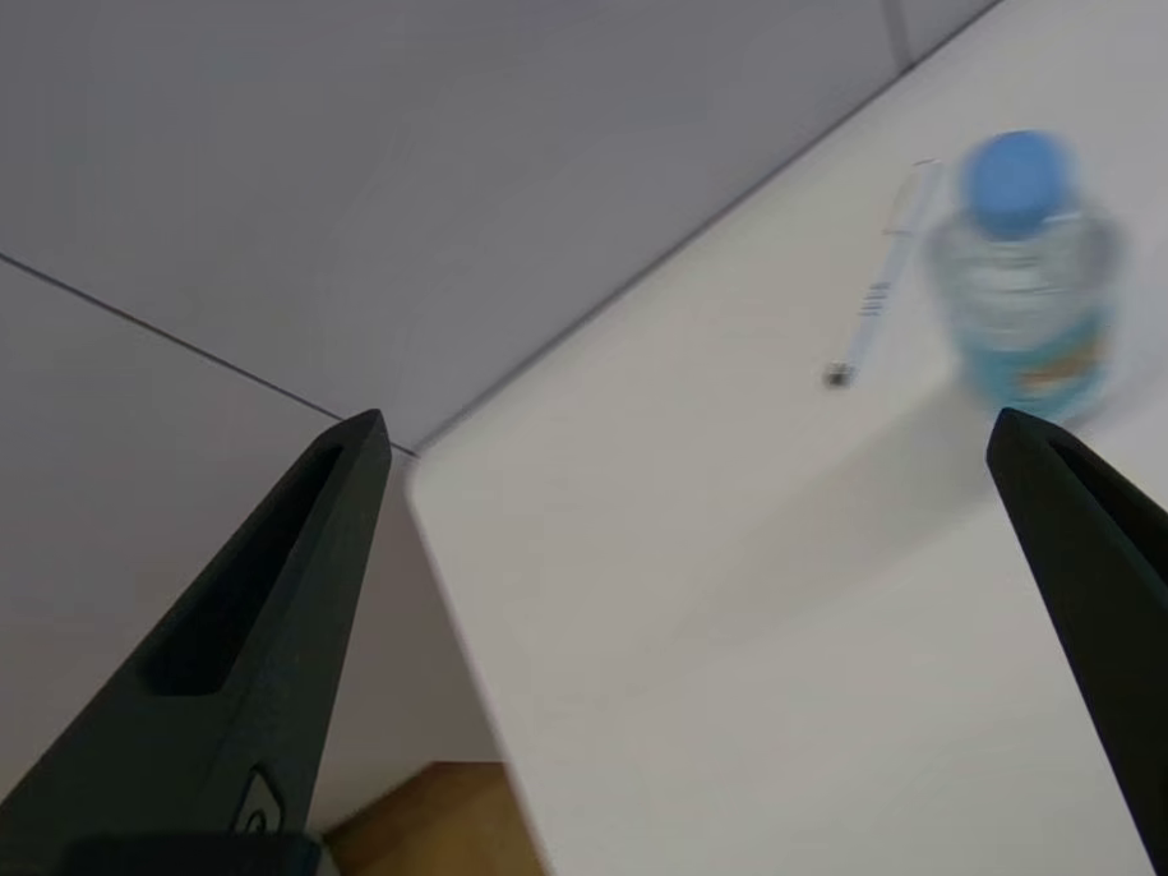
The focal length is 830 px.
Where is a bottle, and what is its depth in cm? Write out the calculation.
Pixel: (1025, 253)
Edges: (928, 259), (1115, 285)
Size in the image = √((1115 − 928)² + (285 − 259)²) = 189 px
True size ≈ 6.7 cm
Distance from the camera = focal length × true size ÷ size in the image = 830 × 6.7 ÷ 189 = 29.4 cm
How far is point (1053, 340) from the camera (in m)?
0.31
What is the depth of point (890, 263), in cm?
46.5
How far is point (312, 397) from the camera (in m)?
0.49
